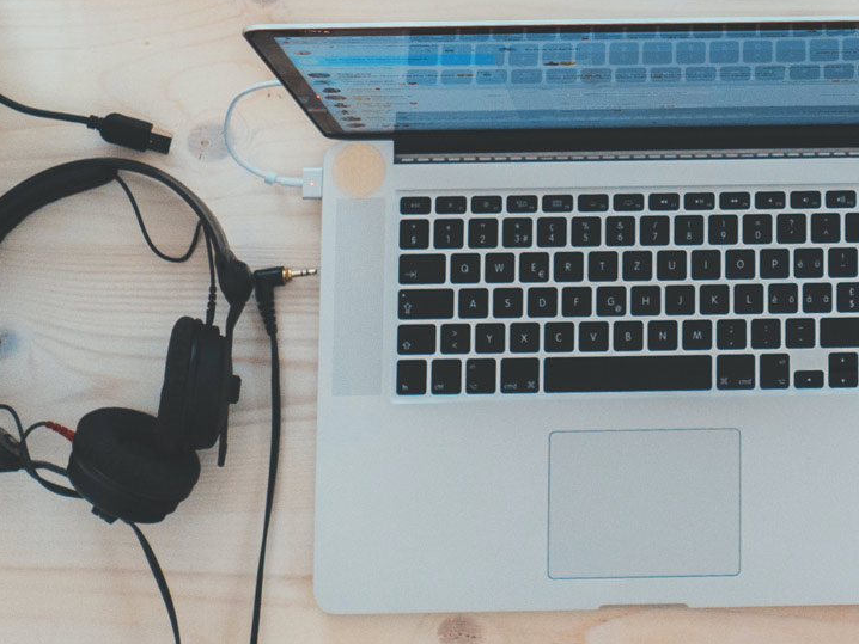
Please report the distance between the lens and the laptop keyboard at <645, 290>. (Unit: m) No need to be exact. 0.83 m
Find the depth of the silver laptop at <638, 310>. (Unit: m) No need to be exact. 0.83 m
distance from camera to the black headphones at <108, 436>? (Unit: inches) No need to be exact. 33 in
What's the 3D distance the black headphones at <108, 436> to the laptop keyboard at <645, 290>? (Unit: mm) 308 mm
